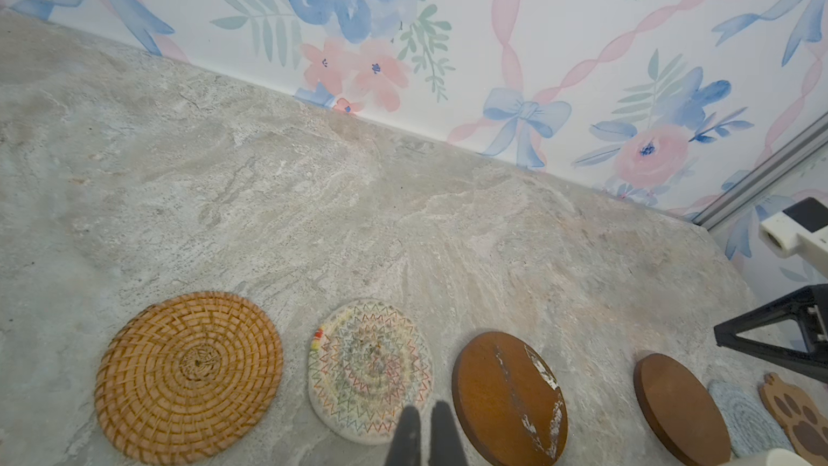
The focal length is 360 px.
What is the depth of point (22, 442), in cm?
19.6
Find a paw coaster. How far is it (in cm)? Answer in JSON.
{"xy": [817, 439], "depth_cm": 44.8}
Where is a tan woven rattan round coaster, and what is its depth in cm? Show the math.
Location: (192, 364)
Edges: (163, 302), (213, 454)
Apparent size = sqrt((213 - 163)^2 + (454 - 302)^2) = 160 px
Real size ≈ 10.4 cm
Distance from the camera = focal length * real size / apparent size = 360 * 10.4 / 160 = 23.4 cm
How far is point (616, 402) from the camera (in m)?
0.37
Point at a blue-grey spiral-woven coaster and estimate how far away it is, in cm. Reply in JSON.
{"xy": [756, 434], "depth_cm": 41.6}
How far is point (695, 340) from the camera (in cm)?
48.8
